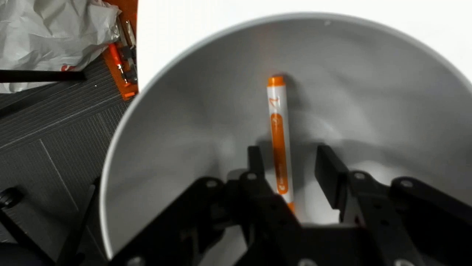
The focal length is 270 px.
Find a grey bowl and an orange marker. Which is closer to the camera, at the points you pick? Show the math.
Grey bowl: pixel (177, 129), depth ≈ 13.4 cm
Orange marker: pixel (280, 140), depth ≈ 16.1 cm
Depths: 13.4 < 16.1
Closer: grey bowl
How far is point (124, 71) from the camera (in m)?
0.880
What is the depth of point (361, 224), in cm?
9.2
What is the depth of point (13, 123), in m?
0.957
